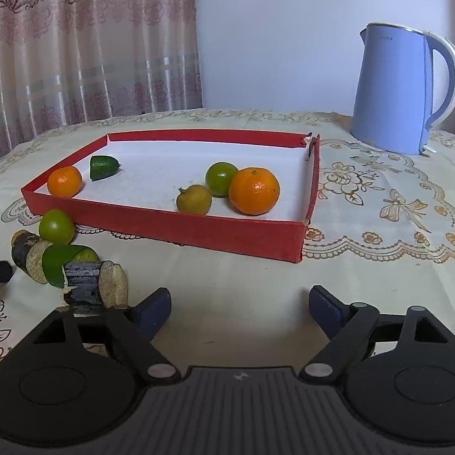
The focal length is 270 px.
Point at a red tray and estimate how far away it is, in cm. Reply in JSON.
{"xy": [207, 226], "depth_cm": 18.3}
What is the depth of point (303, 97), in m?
1.009
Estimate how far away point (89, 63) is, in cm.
77.6
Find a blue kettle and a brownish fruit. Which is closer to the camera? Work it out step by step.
Blue kettle: pixel (400, 87), depth ~ 33.4 cm
Brownish fruit: pixel (194, 199), depth ~ 21.4 cm
Compare the depths: 21.4 < 33.4
Closer: brownish fruit
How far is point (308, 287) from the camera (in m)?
0.169
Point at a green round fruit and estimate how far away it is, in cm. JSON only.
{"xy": [220, 179], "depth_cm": 24.1}
